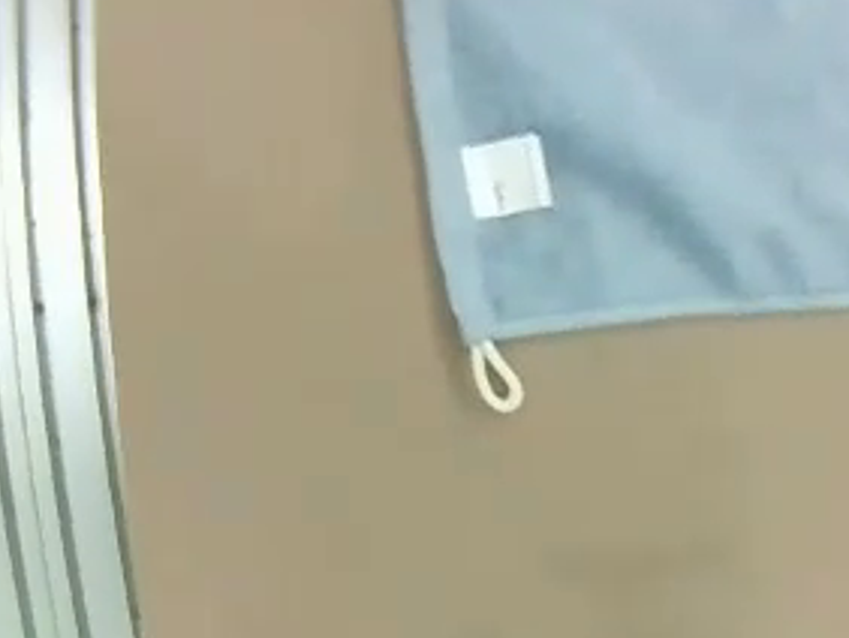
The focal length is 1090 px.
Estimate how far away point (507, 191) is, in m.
0.461
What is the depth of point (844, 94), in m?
0.514
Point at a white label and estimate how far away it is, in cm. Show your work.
Location: (504, 170)
Edge pixels: (500, 142), (514, 216)
Size in pixels = √((514 - 500)² + (216 - 142)²) = 75 px
Physical size ≈ 3.3 cm
Distance = focal length × physical size / size in pixels = 1090 × 3.3 / 75 = 48.0 cm
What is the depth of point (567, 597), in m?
0.485
